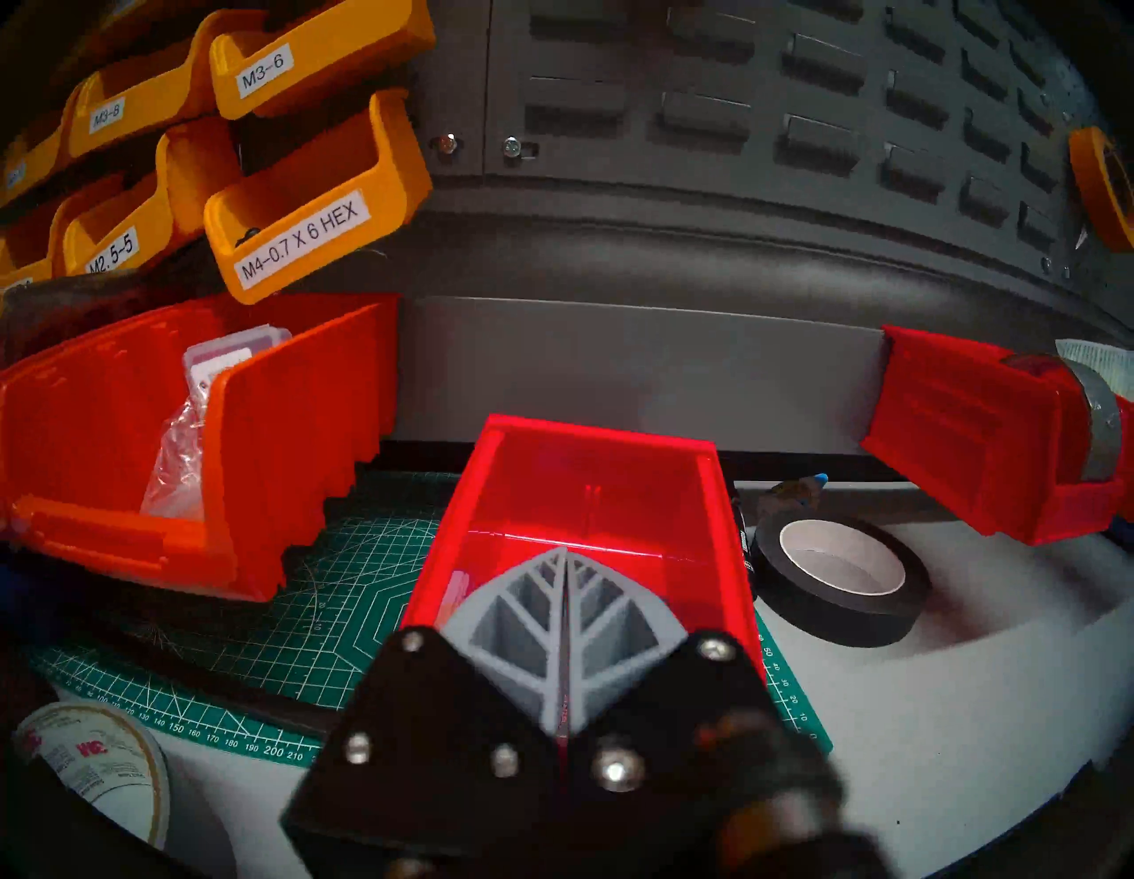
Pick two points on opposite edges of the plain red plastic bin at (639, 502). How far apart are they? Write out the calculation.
True size ≈ 10.7 cm
Edges: (442, 518), (742, 559)
Apparent size = √((742 − 442)² + (559 − 518)²) = 303 px
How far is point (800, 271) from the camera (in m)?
0.252
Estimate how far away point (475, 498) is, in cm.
16.3
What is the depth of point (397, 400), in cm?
23.5
